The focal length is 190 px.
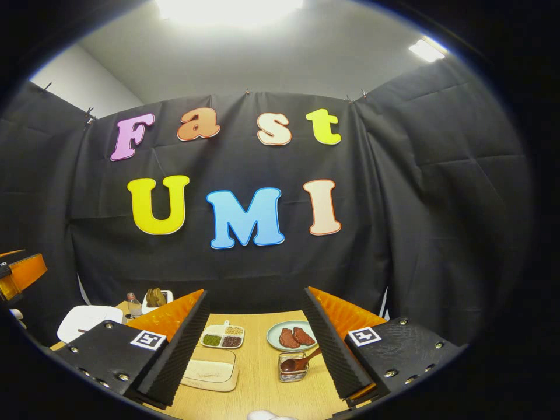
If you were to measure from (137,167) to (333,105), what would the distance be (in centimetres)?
130.9

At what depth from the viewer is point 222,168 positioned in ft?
2.851

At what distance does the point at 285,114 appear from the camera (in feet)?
3.274

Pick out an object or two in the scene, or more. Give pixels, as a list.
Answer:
- worktop (258, 379)

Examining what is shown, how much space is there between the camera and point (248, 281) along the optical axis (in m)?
0.836

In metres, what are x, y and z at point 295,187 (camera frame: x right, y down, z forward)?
(0.078, -0.126, 0.934)

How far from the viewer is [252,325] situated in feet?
2.049

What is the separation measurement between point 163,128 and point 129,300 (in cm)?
99.0

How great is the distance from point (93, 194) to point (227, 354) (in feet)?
3.584

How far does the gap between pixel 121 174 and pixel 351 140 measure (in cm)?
134.9

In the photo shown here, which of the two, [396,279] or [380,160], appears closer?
[396,279]

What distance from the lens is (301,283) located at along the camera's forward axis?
34.30 inches

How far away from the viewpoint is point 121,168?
0.727 m

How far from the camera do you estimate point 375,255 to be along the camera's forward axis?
2.915 ft

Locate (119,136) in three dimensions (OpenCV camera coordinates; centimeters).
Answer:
(-91.9, -51.0, 72.2)

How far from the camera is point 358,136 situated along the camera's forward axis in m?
1.043

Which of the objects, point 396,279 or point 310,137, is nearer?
point 396,279

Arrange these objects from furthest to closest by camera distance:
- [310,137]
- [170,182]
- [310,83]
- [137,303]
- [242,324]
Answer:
[310,83] > [310,137] > [170,182] > [242,324] > [137,303]
